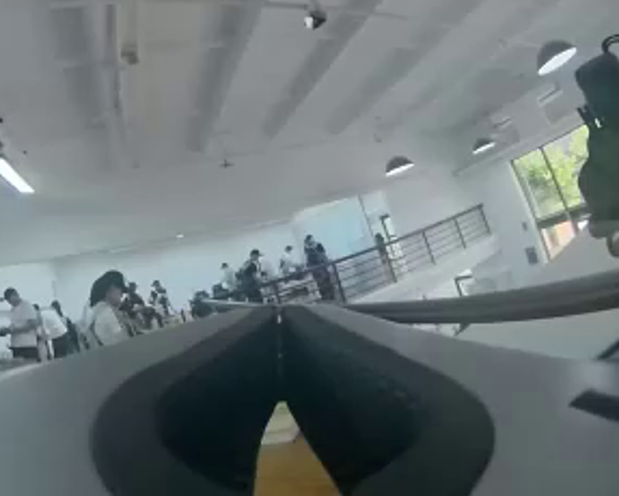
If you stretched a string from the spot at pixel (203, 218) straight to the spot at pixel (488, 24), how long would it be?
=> 17 ft
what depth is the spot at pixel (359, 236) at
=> 20 ft
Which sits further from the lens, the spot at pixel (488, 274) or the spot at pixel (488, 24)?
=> The spot at pixel (488, 274)
